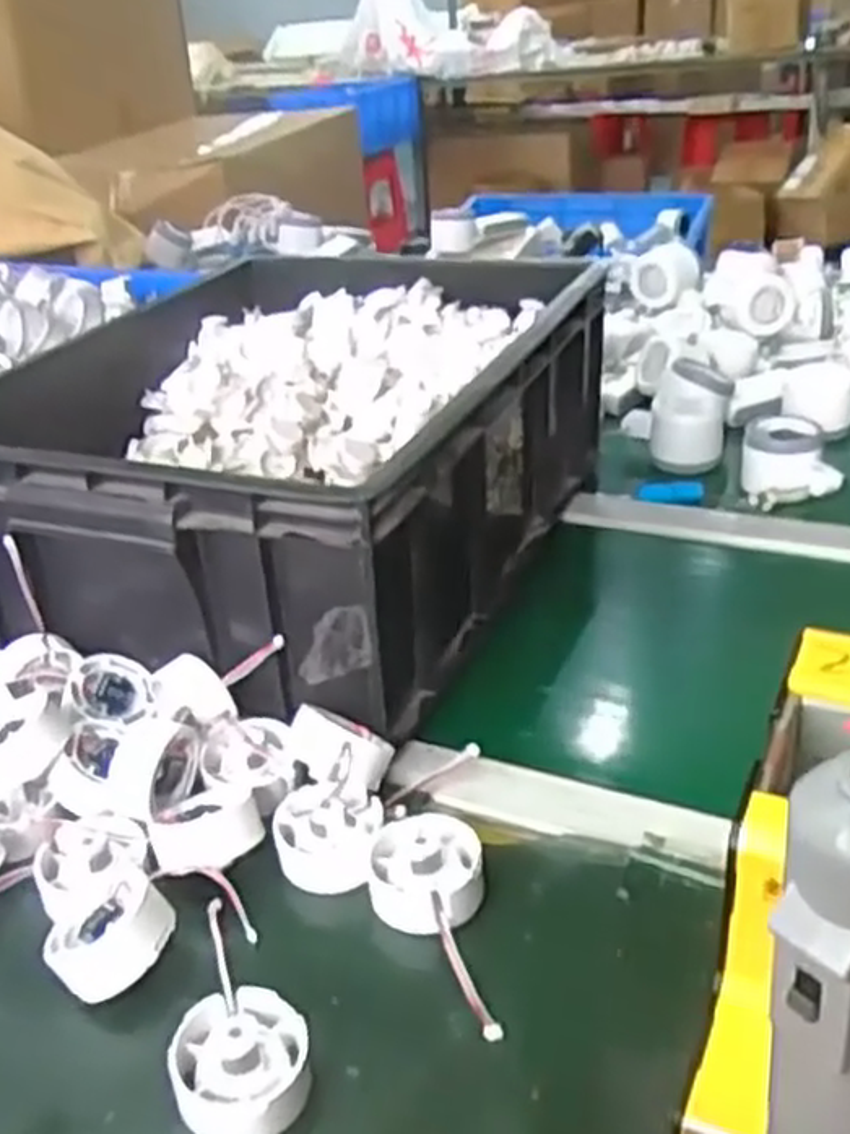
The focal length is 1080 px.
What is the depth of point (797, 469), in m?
0.831
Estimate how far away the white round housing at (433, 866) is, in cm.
51.9
